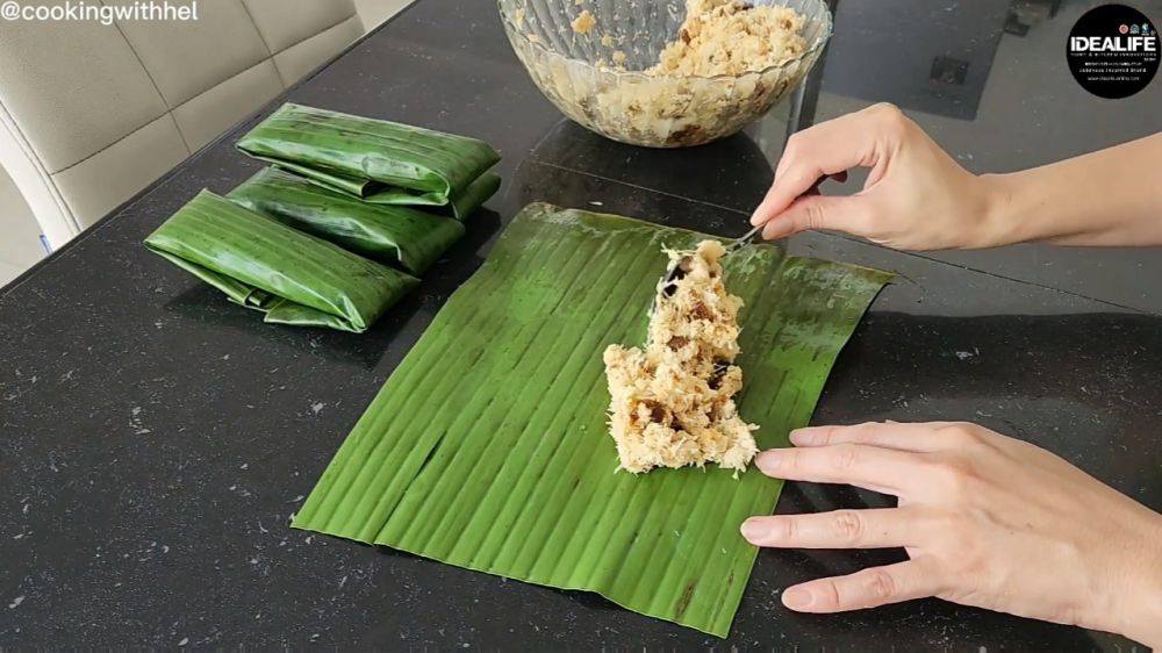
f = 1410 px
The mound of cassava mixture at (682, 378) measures 7.8 centimetres across.
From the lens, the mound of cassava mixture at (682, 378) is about 79.8 centimetres away.
